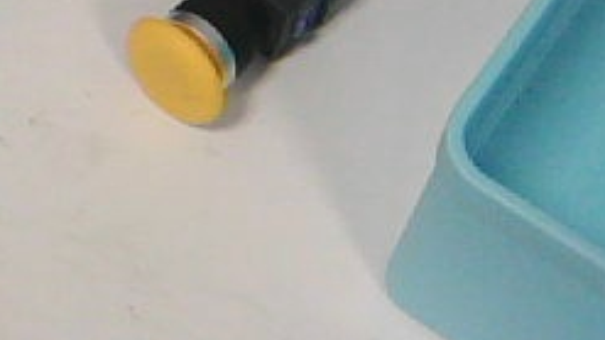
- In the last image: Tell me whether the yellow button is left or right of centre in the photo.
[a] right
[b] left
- b
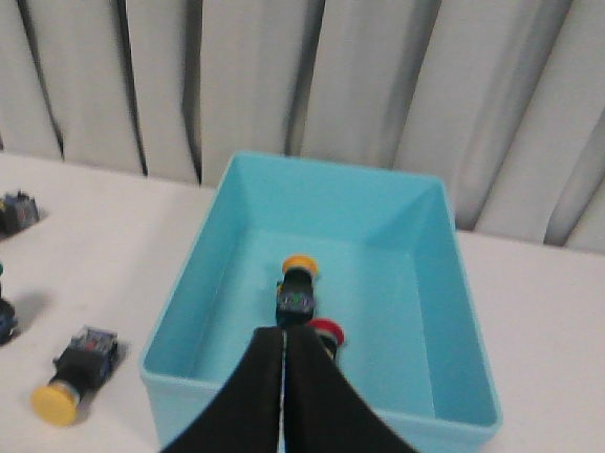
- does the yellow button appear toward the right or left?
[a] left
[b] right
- a
